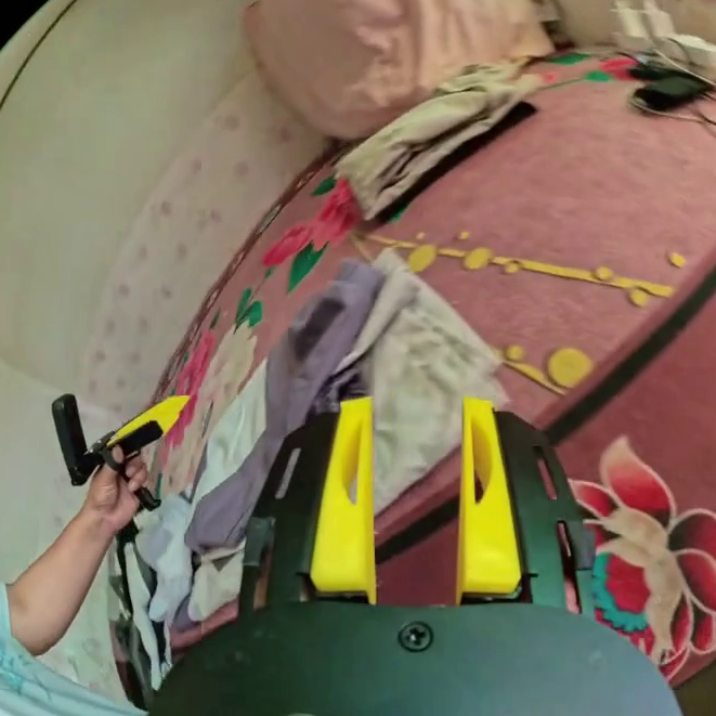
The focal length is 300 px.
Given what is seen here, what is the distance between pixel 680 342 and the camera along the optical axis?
14.2 cm

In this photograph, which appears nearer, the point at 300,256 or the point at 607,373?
the point at 607,373

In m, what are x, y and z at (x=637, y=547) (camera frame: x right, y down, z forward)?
(0.176, 0.116, 0.114)

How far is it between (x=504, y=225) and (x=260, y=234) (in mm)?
1325

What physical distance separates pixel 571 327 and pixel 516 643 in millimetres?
249

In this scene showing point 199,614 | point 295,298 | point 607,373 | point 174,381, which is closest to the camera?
point 607,373

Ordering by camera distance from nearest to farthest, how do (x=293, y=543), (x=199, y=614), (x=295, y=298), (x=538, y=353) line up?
(x=293, y=543) → (x=538, y=353) → (x=199, y=614) → (x=295, y=298)

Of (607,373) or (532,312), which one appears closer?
(607,373)

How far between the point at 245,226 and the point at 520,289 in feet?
5.503

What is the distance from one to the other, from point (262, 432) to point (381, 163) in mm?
461

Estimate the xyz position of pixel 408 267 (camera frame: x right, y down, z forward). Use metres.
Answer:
(0.067, -0.127, 0.415)

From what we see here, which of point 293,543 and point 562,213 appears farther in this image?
point 562,213

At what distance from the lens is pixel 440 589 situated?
19.1 centimetres

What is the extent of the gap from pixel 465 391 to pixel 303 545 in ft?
0.702

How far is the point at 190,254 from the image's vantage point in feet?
5.209

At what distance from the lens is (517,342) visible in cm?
24.6

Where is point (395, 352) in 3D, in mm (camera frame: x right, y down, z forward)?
(38, -6, 313)

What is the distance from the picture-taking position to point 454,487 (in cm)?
22.7

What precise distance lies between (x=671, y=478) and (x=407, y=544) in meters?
0.218

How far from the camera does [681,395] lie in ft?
0.429

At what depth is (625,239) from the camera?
0.664 ft

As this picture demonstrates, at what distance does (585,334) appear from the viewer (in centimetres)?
20.3

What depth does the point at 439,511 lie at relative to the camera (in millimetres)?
228
